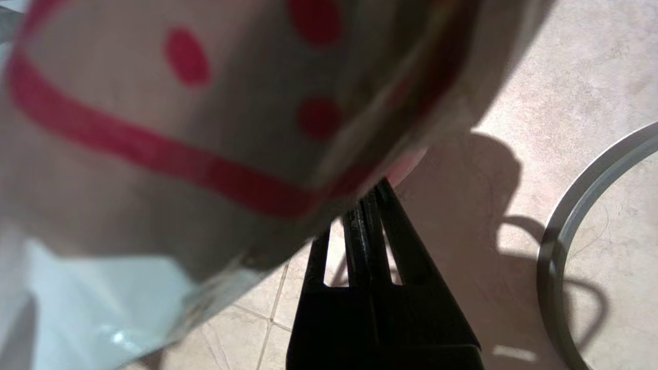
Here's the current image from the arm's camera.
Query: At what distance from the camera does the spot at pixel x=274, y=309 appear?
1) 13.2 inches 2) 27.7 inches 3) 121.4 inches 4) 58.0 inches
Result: 1
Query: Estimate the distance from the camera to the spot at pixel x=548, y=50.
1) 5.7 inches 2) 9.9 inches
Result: 2
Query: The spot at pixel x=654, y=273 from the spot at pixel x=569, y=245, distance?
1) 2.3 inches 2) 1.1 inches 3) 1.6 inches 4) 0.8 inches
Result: 1
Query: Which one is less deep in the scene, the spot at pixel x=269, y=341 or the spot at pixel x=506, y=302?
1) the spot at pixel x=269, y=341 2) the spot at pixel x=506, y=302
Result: 2
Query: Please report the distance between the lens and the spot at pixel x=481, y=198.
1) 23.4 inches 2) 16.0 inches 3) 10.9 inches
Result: 3
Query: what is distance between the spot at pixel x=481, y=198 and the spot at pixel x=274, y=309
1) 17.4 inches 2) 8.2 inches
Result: 2
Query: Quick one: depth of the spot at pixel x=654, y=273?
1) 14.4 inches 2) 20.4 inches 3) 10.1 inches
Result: 3
